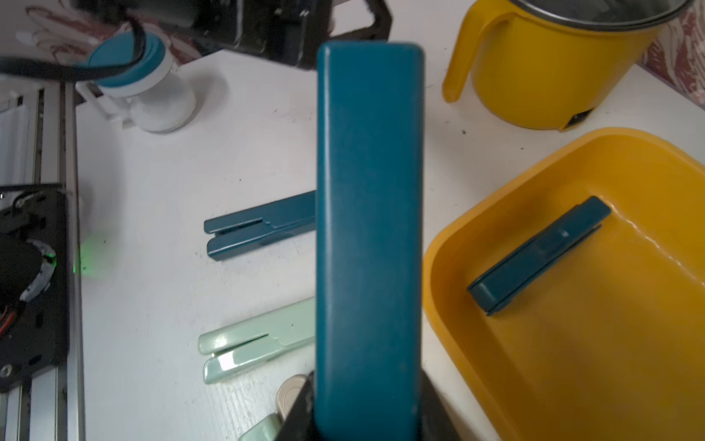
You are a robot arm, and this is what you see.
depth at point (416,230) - 2.7 in
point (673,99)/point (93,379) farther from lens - Point (673,99)
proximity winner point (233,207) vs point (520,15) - Point (520,15)
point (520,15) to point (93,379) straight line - 18.8 in
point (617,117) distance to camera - 12.8 in
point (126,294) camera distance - 11.6 in
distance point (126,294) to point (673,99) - 25.5 in
